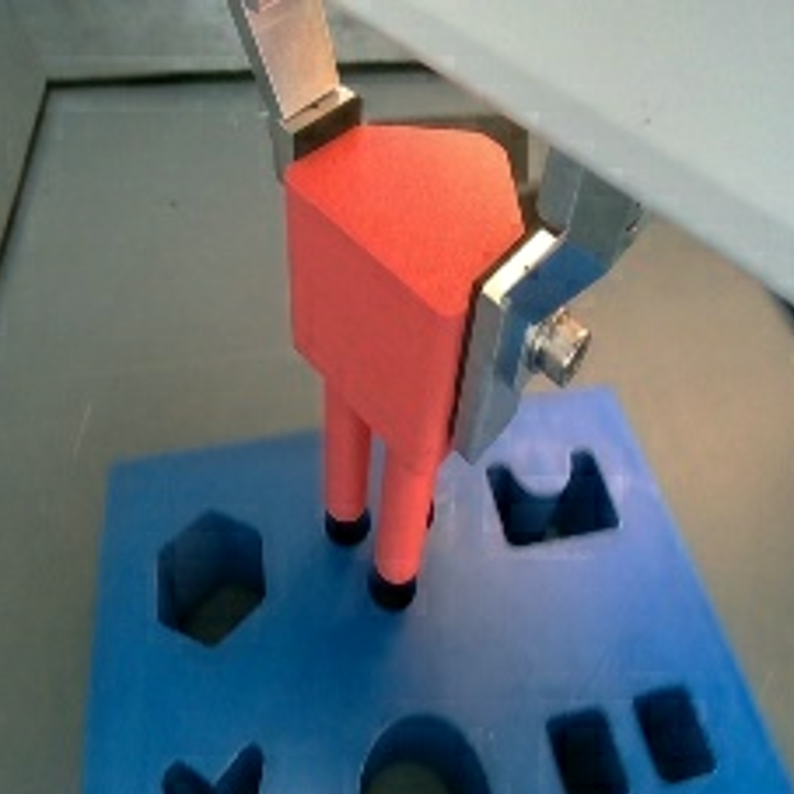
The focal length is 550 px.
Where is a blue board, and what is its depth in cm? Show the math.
Position in the image: (561, 659)
Edge pixels: (96, 643), (725, 643)
Size in the image = 725 - 96 = 629 px
Actual size ~ 23.1 cm
Distance = focal length * actual size / size in the image = 550 * 23.1 / 629 = 20.2 cm
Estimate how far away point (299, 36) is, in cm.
12.5
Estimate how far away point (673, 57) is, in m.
0.06
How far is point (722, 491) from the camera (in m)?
0.30
